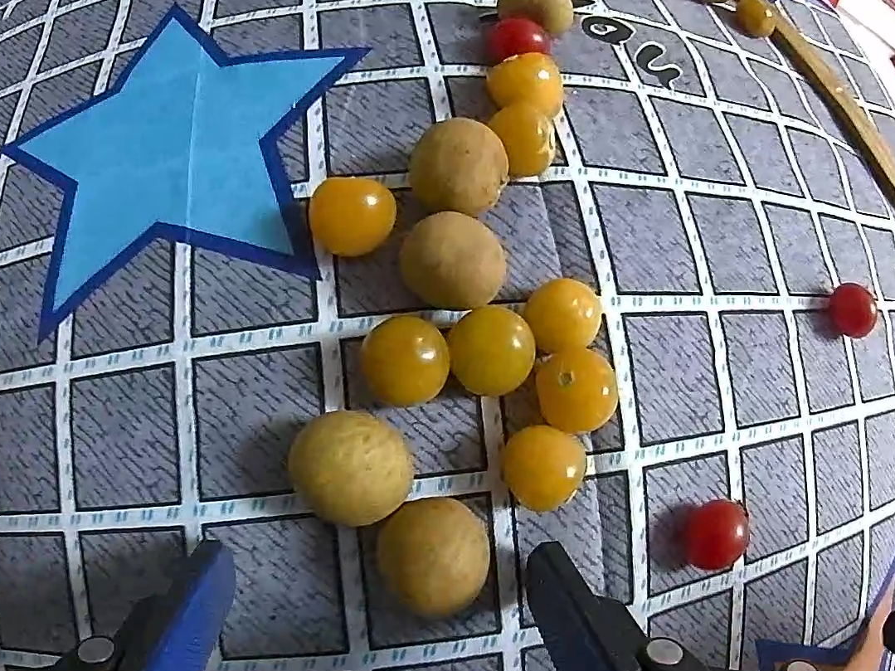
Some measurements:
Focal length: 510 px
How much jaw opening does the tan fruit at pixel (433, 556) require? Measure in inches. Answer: 1.0 inches
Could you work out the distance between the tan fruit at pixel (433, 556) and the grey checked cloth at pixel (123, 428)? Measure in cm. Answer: 8.6 centimeters
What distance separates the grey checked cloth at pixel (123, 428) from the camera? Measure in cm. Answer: 12.5 centimeters
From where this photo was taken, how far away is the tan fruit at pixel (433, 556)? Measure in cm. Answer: 10.8 centimeters
